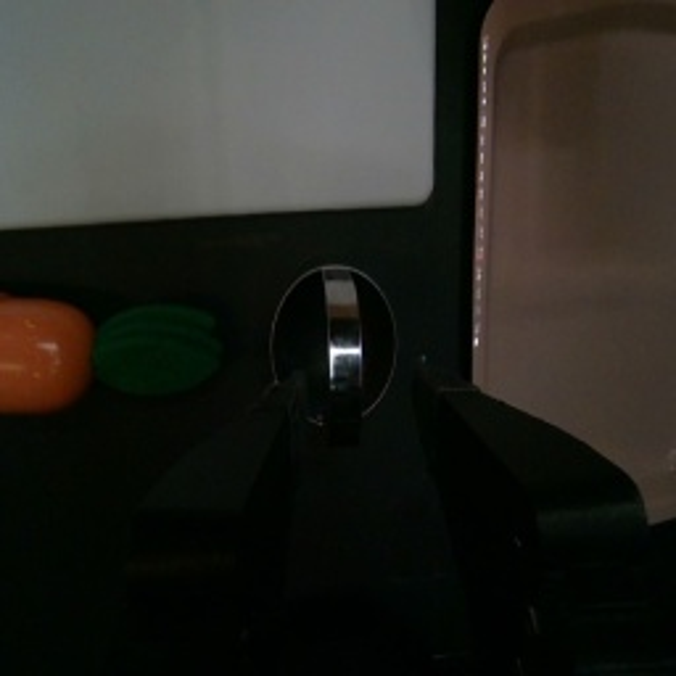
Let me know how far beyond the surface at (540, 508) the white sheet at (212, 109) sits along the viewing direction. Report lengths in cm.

11.2

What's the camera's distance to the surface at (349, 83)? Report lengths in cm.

19.0

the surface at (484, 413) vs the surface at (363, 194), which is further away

surface at (363, 194)

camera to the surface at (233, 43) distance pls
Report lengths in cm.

18.1

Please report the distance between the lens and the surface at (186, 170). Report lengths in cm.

18.7

